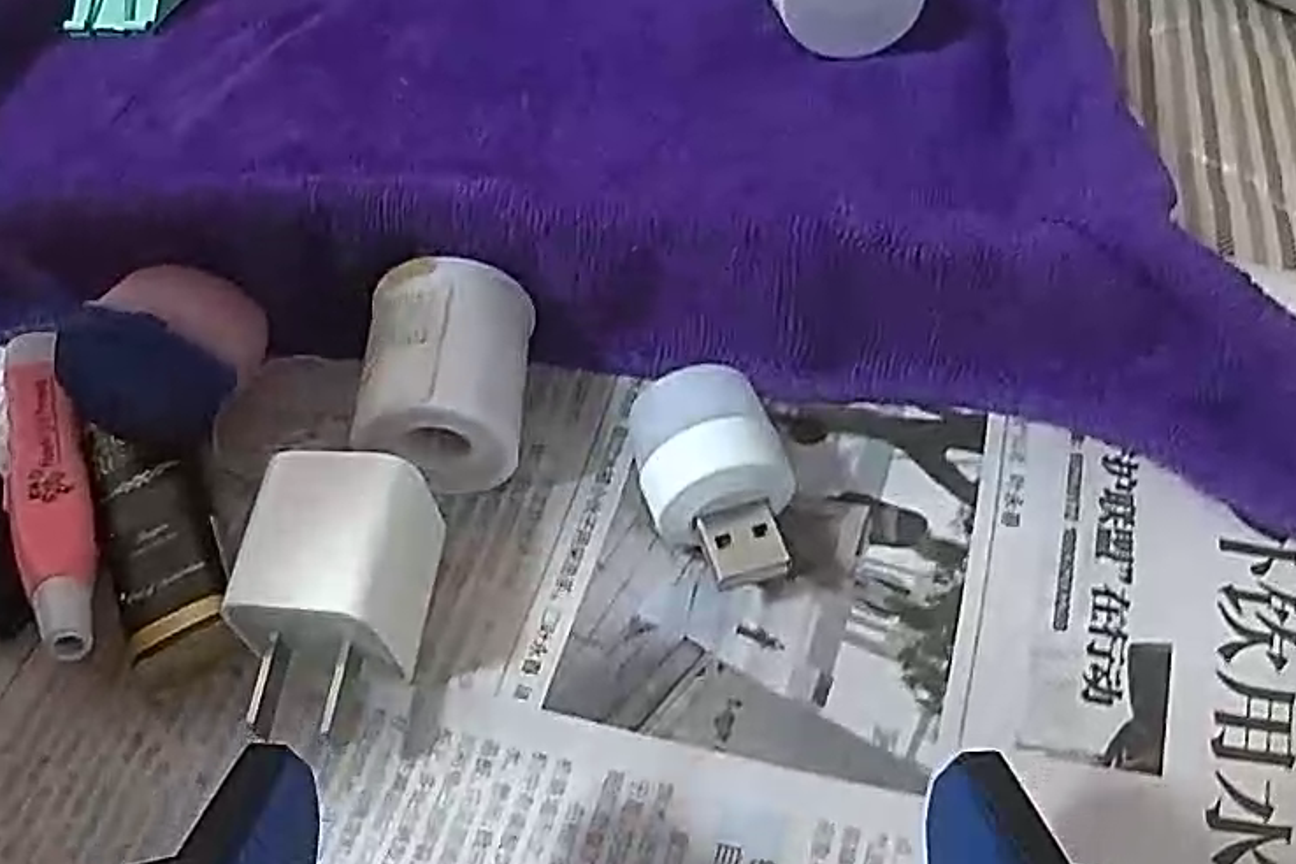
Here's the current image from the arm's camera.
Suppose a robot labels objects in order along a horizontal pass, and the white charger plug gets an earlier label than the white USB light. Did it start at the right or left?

Left.

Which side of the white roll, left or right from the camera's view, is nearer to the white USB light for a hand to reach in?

Right.

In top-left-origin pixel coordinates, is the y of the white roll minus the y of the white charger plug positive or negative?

Negative.

